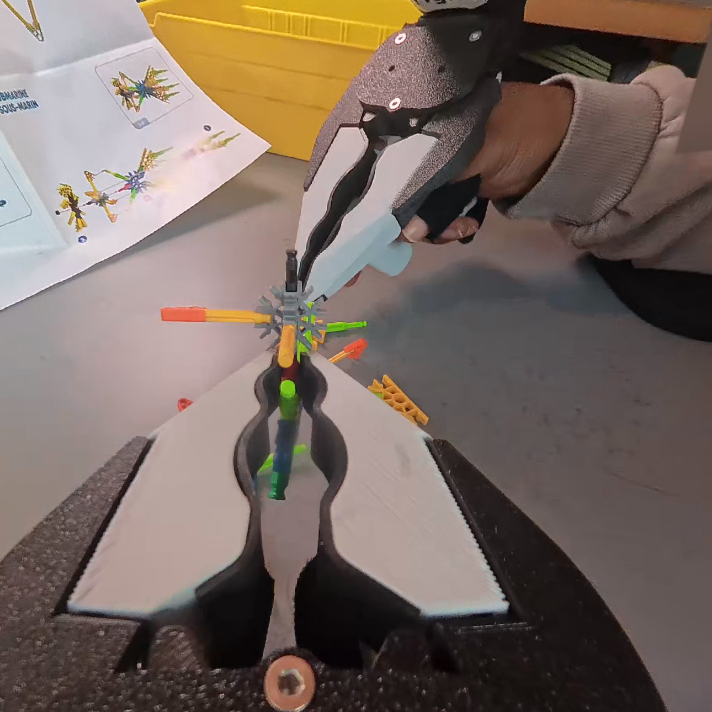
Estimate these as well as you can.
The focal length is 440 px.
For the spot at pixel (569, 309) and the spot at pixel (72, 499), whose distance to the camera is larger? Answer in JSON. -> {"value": "spot at pixel (569, 309)"}
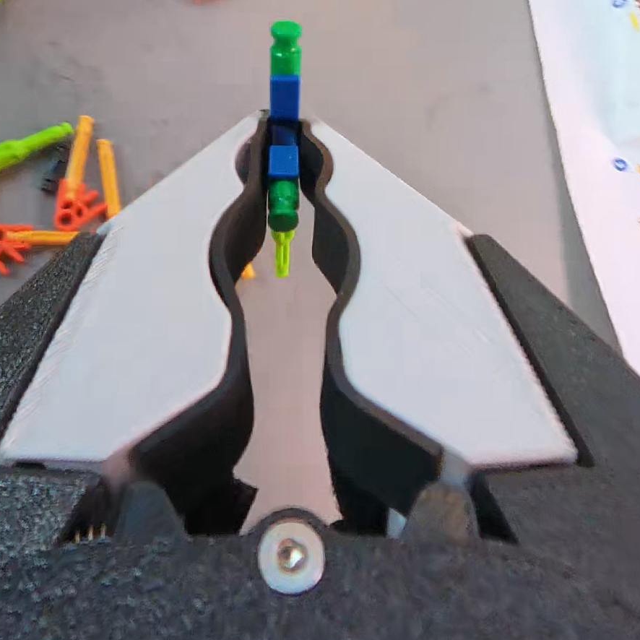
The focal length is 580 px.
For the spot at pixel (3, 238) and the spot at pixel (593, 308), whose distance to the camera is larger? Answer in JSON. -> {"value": "spot at pixel (593, 308)"}
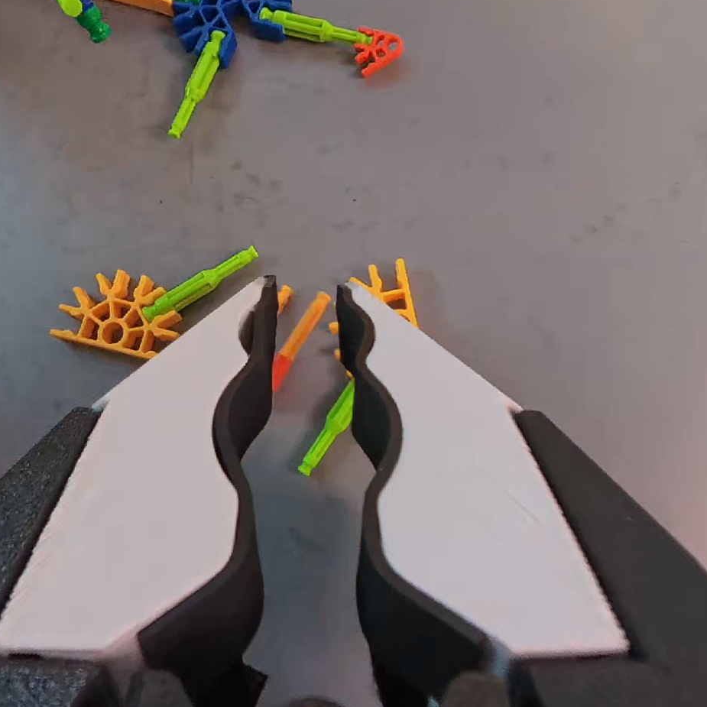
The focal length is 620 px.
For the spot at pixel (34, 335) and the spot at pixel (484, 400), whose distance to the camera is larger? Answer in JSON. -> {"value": "spot at pixel (34, 335)"}
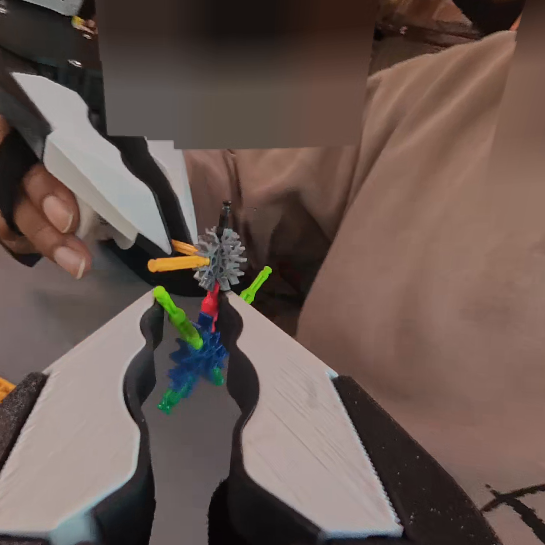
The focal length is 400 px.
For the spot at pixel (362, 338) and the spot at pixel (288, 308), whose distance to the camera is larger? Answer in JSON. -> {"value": "spot at pixel (288, 308)"}
